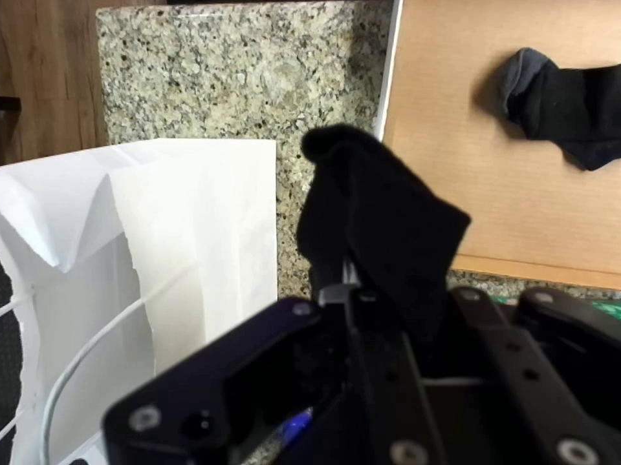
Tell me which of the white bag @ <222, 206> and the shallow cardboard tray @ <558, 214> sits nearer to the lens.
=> Looking at the white bag @ <222, 206> and the shallow cardboard tray @ <558, 214>, what sits nearer the lens is the white bag.
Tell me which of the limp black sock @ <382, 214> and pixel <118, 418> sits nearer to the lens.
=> Looking at the limp black sock @ <382, 214> and pixel <118, 418>, what sits nearer the lens is pixel <118, 418>.
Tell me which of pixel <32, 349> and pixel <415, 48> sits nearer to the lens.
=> Looking at pixel <32, 349> and pixel <415, 48>, what sits nearer the lens is pixel <32, 349>.
